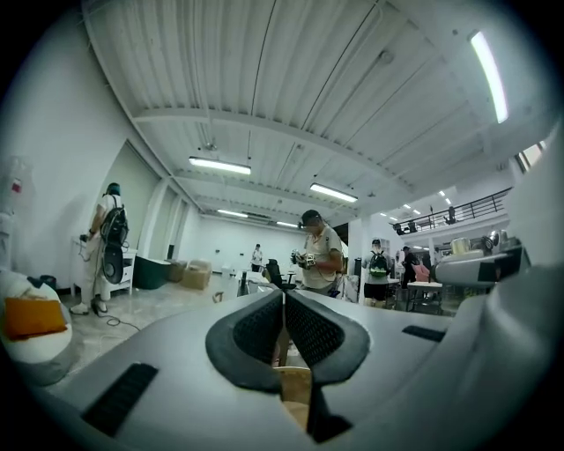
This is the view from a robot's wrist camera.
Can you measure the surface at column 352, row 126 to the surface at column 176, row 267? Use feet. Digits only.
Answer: 15
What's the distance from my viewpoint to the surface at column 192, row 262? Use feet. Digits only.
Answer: 11
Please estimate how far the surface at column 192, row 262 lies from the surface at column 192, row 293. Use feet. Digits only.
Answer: 4
